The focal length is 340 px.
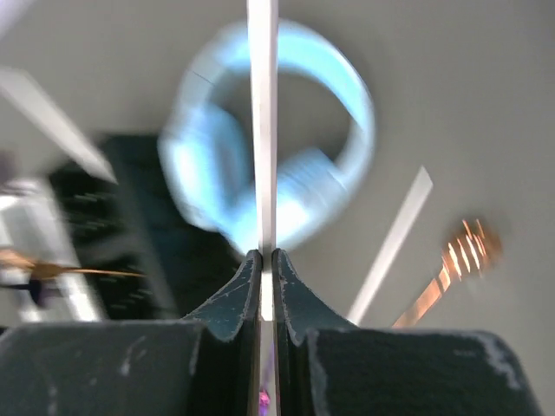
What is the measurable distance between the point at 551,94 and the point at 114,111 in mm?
483

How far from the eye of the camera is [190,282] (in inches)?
12.63

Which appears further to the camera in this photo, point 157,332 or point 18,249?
point 18,249

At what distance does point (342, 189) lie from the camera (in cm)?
29.1

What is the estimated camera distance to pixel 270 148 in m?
0.102

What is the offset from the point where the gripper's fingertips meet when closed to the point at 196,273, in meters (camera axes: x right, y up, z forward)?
(-0.076, -0.041, 0.184)

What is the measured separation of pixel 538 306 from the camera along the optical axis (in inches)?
11.91

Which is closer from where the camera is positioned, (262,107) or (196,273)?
(262,107)

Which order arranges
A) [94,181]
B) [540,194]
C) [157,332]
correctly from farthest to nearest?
[94,181] → [540,194] → [157,332]

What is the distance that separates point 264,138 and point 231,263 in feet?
1.000

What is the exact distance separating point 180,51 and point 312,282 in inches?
12.30

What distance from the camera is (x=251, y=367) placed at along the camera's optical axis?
0.159ft

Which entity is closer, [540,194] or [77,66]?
[540,194]

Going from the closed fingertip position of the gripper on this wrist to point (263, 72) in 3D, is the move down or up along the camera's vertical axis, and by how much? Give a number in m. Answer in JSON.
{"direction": "up", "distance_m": 0.055}

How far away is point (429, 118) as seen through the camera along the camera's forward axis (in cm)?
31.1

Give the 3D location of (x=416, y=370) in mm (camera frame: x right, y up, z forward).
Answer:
(13, -15, 31)

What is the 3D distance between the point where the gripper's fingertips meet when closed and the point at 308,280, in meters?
0.249

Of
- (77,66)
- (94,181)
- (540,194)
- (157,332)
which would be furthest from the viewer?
(77,66)

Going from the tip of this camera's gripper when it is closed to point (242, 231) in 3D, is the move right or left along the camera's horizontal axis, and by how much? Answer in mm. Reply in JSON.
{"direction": "left", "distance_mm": 29}

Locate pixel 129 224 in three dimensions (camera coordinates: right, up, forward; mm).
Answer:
(-129, -12, 296)

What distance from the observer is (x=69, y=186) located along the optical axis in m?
0.336

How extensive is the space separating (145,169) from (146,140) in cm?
3.1

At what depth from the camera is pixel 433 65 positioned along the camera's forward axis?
0.303m

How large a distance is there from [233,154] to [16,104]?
0.438 m

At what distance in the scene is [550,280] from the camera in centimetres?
29.6

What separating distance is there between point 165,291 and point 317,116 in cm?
22.5

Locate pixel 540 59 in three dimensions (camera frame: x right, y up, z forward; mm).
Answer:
(214, 123, 273)
